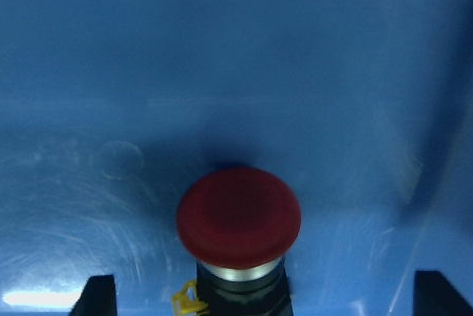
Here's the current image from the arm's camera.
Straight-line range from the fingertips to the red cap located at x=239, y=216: 1 in.
